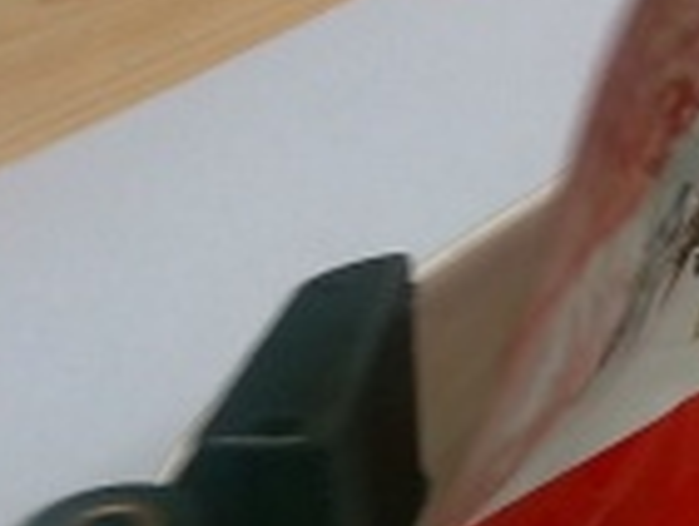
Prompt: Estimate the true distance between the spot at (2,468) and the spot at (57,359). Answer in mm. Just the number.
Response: 27

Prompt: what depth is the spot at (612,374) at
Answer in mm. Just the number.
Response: 123

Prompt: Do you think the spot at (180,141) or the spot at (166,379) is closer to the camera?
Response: spot at (166,379)

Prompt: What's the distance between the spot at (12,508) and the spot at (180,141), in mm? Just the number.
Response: 101

